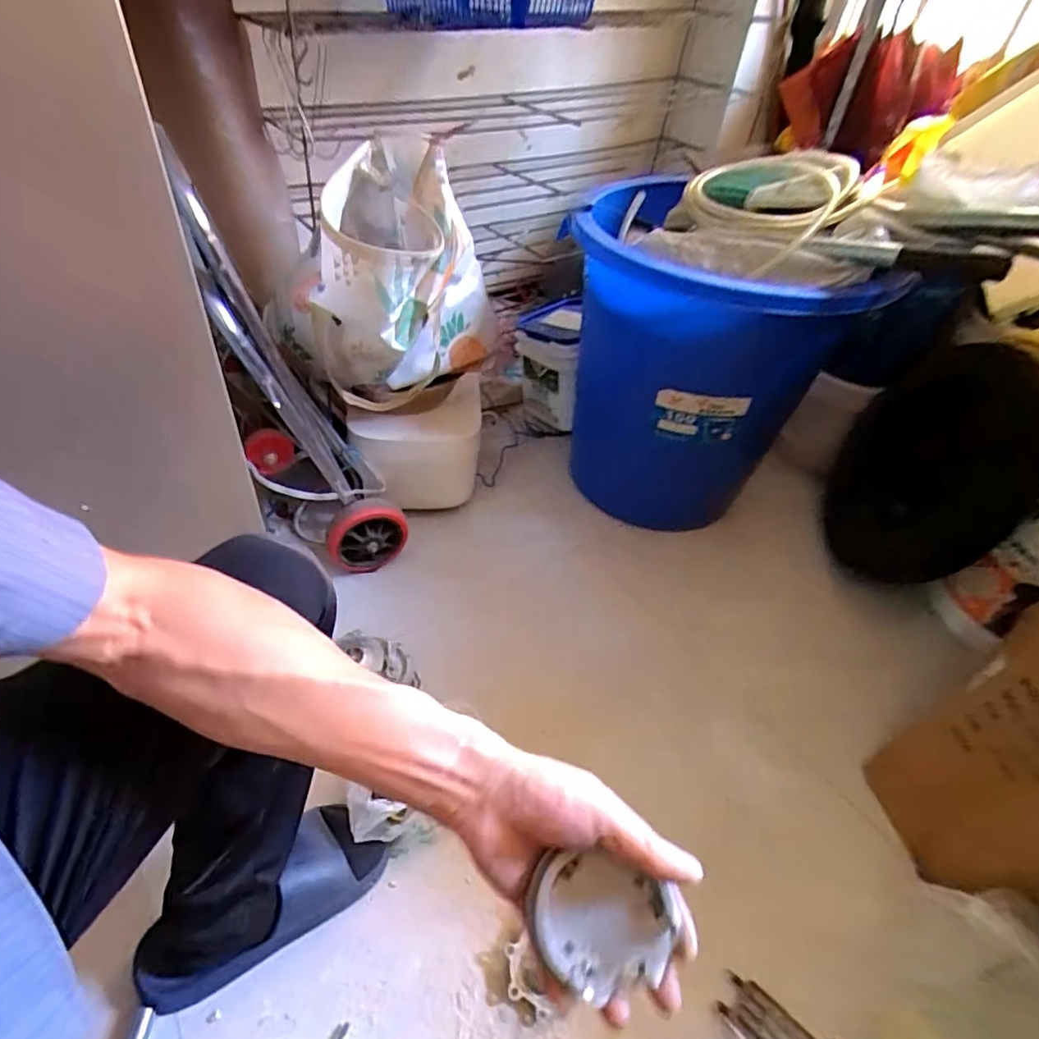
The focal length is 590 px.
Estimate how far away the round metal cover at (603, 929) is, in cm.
33.9
